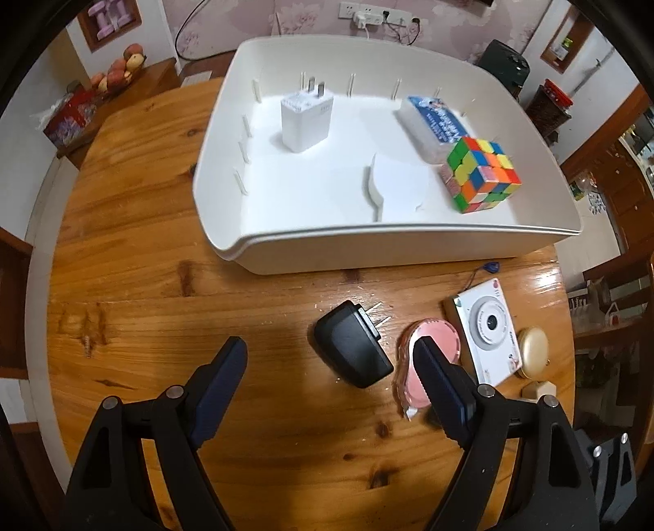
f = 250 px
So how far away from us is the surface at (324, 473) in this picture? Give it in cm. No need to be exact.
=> 15
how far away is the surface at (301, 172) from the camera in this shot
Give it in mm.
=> 213
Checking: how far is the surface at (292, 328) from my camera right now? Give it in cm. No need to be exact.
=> 18
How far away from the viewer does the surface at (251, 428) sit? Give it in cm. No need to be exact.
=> 15
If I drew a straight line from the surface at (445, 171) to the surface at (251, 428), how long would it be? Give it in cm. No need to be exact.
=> 29
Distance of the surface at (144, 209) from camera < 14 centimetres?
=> no
